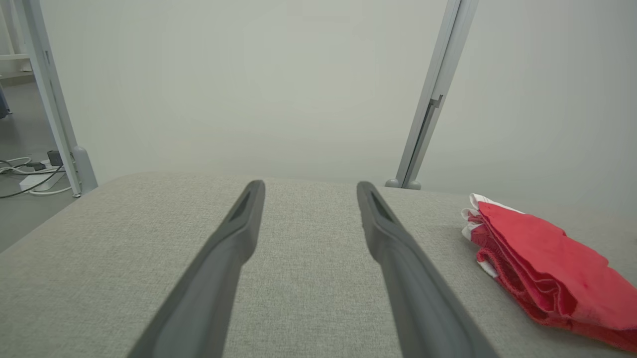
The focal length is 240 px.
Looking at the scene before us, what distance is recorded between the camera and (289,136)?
69.0 cm

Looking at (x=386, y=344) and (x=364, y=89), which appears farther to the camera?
(x=364, y=89)

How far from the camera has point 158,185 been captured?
38.4 centimetres

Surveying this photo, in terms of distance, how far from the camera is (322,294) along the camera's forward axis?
229 mm

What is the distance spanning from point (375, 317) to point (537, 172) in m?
0.827

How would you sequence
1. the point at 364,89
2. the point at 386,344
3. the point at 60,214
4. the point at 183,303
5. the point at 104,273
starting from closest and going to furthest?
the point at 183,303 → the point at 386,344 → the point at 104,273 → the point at 60,214 → the point at 364,89

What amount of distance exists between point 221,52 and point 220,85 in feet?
0.260

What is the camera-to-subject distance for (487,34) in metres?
0.565

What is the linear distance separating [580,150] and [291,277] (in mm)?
948

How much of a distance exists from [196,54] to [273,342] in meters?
0.646

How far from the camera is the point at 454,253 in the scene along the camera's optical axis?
29.2 cm

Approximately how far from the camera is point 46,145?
97.6 centimetres

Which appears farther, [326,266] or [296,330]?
[326,266]

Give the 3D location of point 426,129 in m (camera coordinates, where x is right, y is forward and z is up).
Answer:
(0.306, 0.684, 0.122)

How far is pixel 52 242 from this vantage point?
257 millimetres

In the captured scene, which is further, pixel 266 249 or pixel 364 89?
pixel 364 89

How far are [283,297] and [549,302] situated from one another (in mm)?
238

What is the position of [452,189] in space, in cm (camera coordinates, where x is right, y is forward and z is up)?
(42.7, 76.8, -5.6)

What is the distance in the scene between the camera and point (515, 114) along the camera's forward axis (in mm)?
652

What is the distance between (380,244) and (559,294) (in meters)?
0.225

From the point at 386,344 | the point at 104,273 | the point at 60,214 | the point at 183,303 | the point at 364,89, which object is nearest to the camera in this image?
the point at 183,303

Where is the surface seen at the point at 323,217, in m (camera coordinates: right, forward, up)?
(0.008, 0.338, -0.062)

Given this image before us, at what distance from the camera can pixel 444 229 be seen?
0.335m
